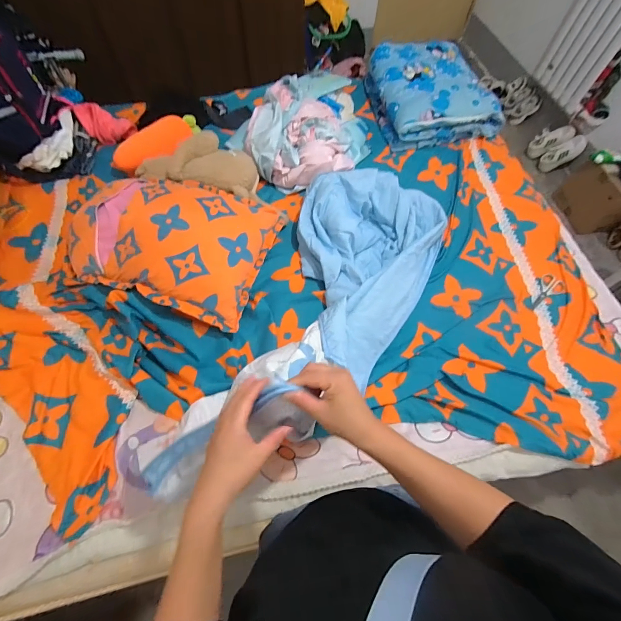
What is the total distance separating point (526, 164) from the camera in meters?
2.272

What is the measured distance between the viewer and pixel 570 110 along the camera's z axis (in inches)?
77.47

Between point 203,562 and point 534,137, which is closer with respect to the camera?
point 203,562

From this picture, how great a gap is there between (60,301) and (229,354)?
60.1 cm

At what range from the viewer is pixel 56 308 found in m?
1.027

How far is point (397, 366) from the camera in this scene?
0.963 meters

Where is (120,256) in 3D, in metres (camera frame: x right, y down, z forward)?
(-0.571, -0.161, 0.957)

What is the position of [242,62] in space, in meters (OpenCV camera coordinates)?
(-0.466, -1.690, 2.175)

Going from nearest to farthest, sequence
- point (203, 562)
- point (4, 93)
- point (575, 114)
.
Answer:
point (203, 562), point (4, 93), point (575, 114)

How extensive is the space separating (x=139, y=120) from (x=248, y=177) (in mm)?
786

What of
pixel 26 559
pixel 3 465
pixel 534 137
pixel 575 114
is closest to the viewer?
pixel 26 559

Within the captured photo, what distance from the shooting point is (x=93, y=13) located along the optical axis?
1822 millimetres

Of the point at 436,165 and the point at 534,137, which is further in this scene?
the point at 534,137

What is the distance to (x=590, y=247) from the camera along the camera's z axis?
1.999 m

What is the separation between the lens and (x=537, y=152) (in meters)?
2.158

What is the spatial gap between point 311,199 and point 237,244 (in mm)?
338

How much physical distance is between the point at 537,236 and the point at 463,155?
474 mm

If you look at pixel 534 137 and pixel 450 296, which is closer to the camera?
pixel 450 296

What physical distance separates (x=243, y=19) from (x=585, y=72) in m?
2.062

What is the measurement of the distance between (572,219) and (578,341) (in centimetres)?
154.3

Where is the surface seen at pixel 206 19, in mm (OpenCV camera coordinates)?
(-653, -1832, 2006)

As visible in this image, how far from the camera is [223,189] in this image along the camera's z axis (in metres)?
1.066

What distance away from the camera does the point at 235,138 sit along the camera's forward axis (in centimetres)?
134.5
